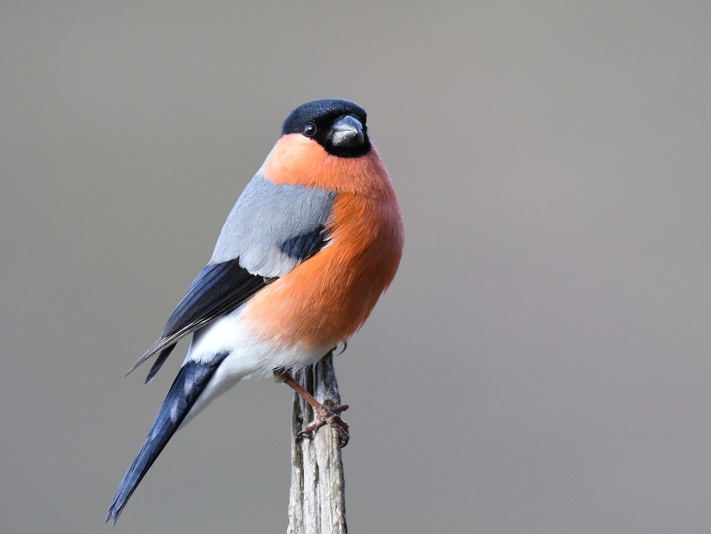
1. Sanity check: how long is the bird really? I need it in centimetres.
14.5 cm
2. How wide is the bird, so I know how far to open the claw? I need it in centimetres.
5.0 cm
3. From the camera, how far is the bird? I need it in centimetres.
29.8 cm
